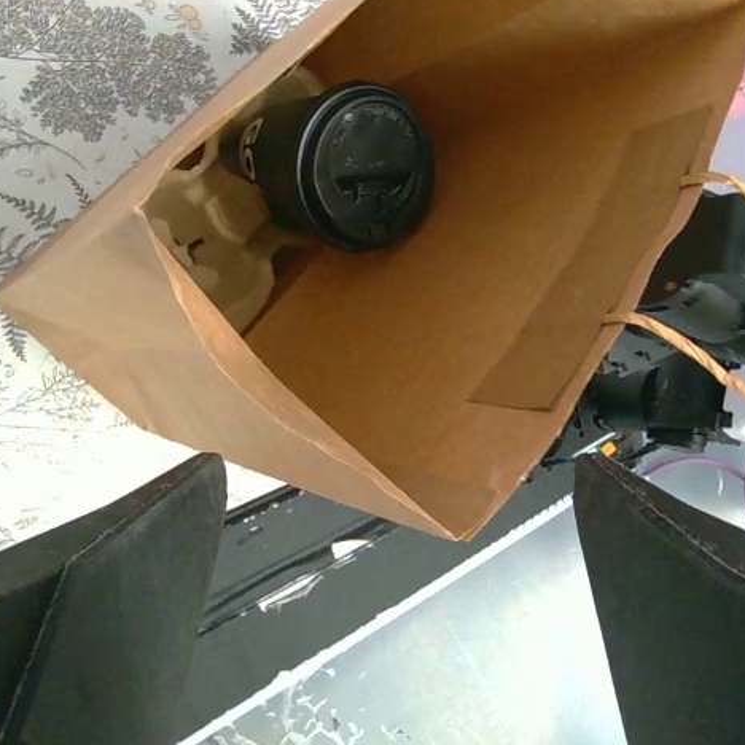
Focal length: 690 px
How far is the black lid laterally from where the fingertips are in centimetres? Number only. Positive means right.
-2.3
I need to know whether the bag @ (392, 390) is less than 38 centimetres from the hand's fingertips. Return a boolean.
True
how far forward must the claw go to be level with the black lid
I need it in centimetres. Number only.
23.9
